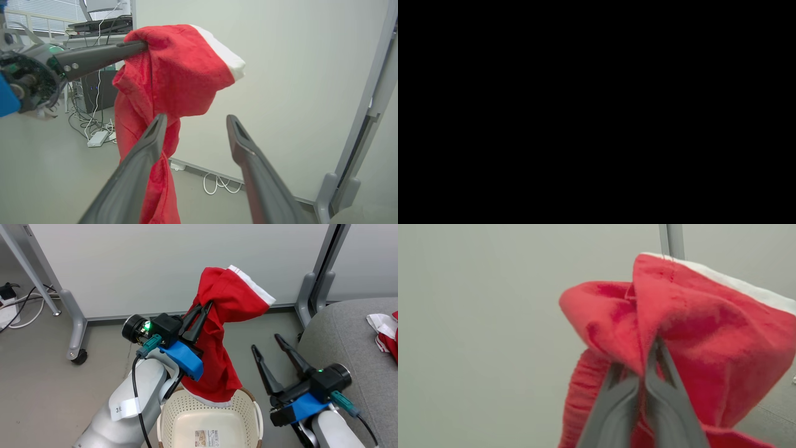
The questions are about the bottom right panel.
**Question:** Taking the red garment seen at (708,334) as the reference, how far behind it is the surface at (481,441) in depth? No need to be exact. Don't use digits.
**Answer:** Fifty-two centimetres.

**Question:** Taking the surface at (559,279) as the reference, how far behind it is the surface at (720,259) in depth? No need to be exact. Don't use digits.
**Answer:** Eighteen centimetres.

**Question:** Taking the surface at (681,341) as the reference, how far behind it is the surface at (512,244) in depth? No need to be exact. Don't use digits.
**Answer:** Forty-six centimetres.

